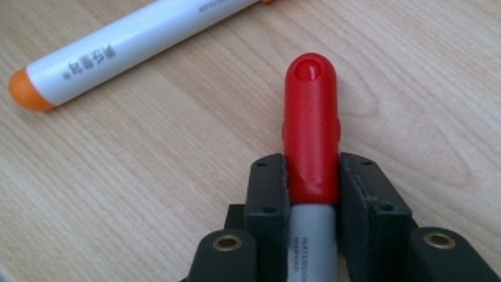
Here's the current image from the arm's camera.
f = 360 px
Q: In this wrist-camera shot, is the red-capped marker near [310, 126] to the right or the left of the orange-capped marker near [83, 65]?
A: Right
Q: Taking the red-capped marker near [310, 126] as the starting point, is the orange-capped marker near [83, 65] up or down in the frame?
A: Up
